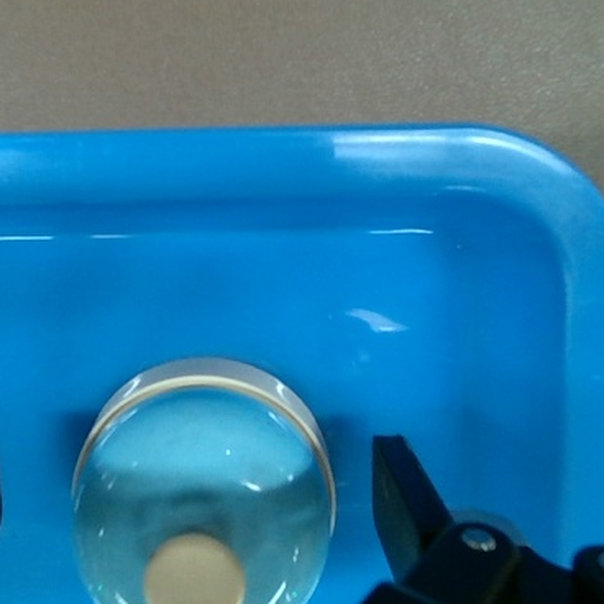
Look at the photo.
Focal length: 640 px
Input: Give me the in-plane correction for aiming the gripper at the cream button at <192, 575>. Report lengths in centimetres.
Output: right: 0.4cm, down: 0.6cm
Input: What distance separates the cream button at <192, 575> from the camera (centimetres)?
Output: 12.5cm
